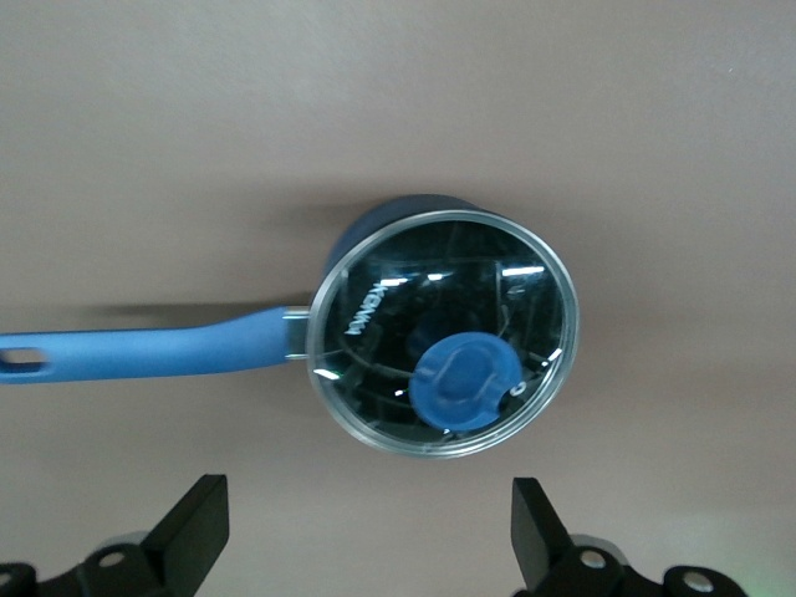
<question>I'm about to grab the lid at (440, 276). How wide is it? [centimetres] Tell me briefly.</question>
<answer>The real width of the lid at (440, 276) is roughly 17.0 centimetres.</answer>
<question>Estimate depth: the lid at (440, 276). [centimetres] Tell me briefly.</question>
<answer>The camera sees the lid at (440, 276) at a depth of 28.4 centimetres.</answer>
